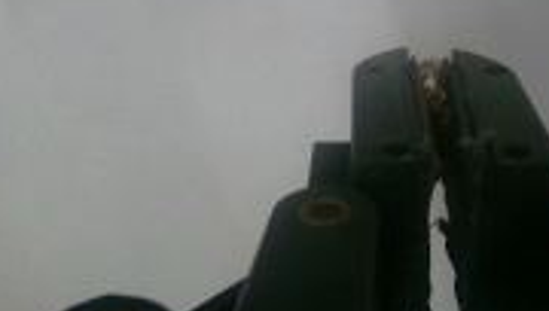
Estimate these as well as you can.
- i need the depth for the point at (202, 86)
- ~6.8 inches
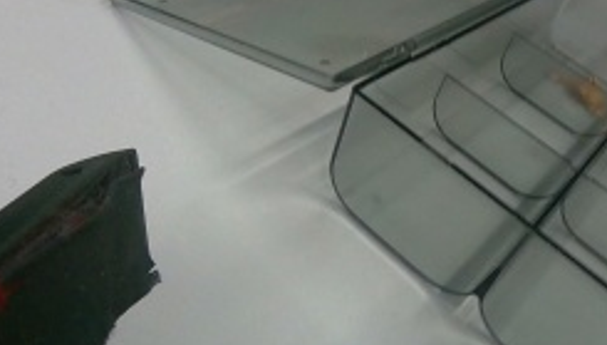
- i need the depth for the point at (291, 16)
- ~9.8 inches
